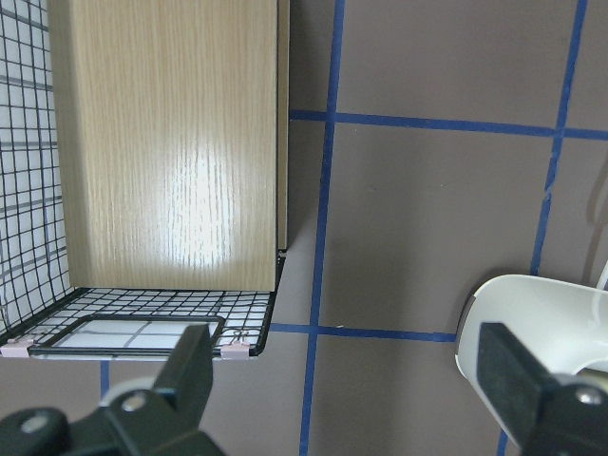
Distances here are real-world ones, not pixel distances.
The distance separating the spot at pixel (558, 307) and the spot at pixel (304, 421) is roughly 31.4 cm.
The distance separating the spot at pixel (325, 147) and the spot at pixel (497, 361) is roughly 36.5 cm.
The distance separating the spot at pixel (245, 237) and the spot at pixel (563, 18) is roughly 39.8 cm.
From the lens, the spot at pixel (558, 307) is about 48.6 cm away.
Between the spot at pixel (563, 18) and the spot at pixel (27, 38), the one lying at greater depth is the spot at pixel (563, 18).
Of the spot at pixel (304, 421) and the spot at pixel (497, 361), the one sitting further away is the spot at pixel (304, 421).
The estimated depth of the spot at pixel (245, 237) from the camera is 40.8 cm.
